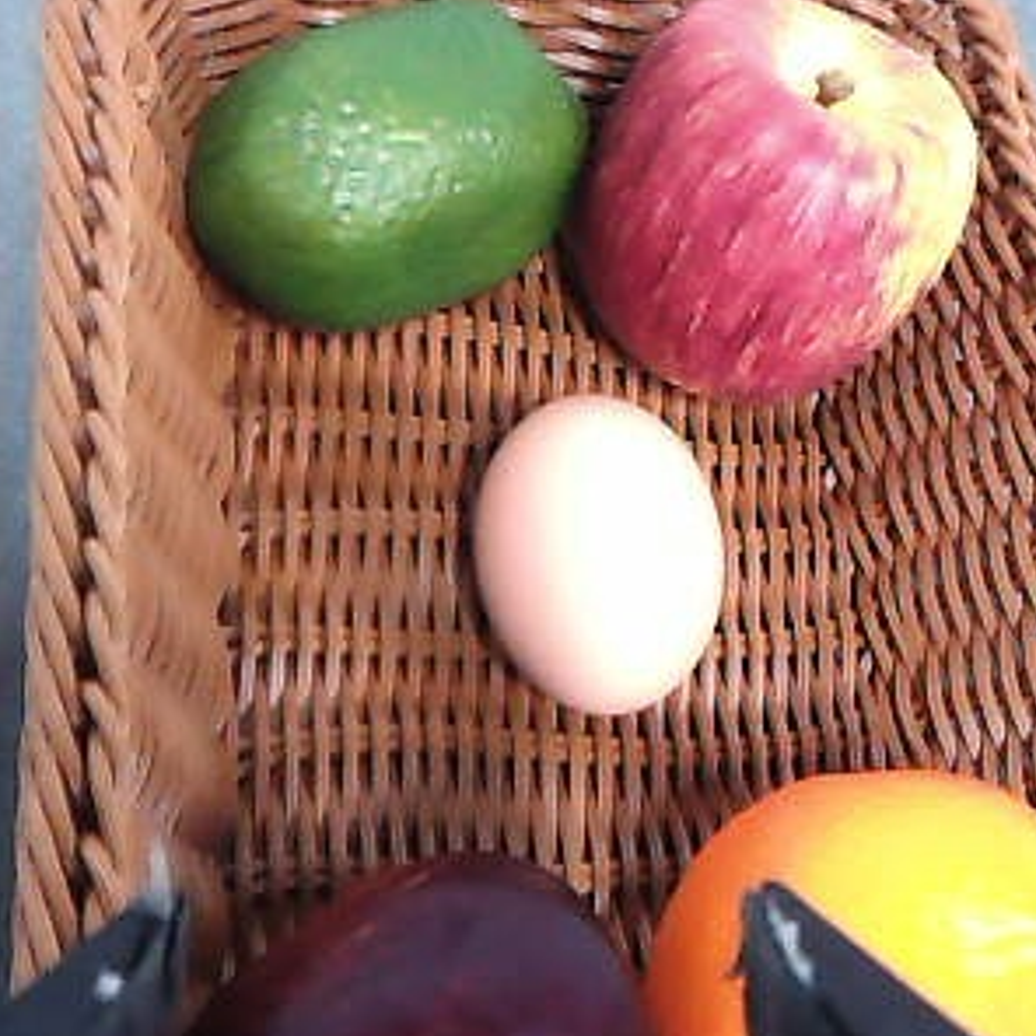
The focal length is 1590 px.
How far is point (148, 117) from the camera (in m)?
0.280
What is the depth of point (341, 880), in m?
0.267
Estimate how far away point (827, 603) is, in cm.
32.4
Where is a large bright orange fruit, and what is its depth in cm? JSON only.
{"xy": [936, 869], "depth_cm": 23.3}
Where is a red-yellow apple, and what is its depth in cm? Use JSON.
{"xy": [771, 208], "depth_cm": 28.0}
